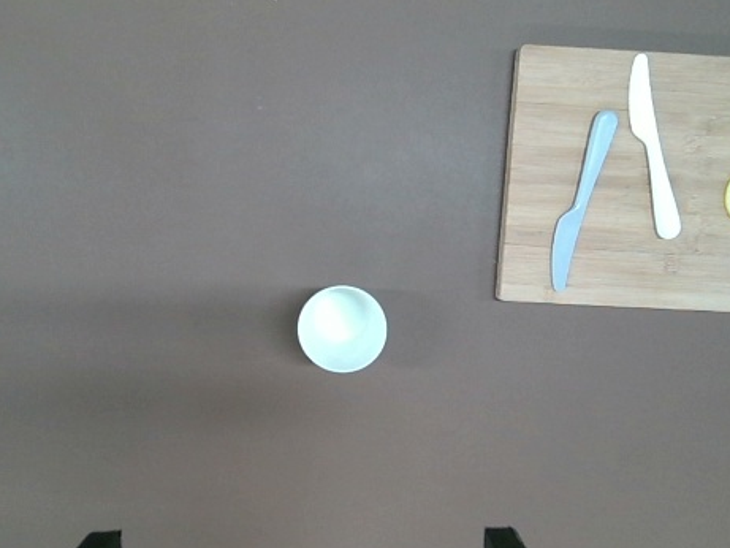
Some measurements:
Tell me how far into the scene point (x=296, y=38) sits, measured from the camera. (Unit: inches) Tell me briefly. From the viewpoint of this photo, point (x=296, y=38) is 23.0 in away.
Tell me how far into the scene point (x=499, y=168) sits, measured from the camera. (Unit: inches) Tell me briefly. From the viewpoint of this photo, point (x=499, y=168) is 23.7 in away.
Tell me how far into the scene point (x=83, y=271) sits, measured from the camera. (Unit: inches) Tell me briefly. From the viewpoint of this photo, point (x=83, y=271) is 23.1 in away.
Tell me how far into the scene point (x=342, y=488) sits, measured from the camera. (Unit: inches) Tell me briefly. From the viewpoint of this photo, point (x=342, y=488) is 24.4 in away.
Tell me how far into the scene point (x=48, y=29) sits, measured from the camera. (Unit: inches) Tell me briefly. From the viewpoint of this photo, point (x=48, y=29) is 22.4 in away.
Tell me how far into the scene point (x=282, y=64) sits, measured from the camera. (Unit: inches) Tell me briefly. From the viewpoint of this photo, point (x=282, y=64) is 23.0 in away.
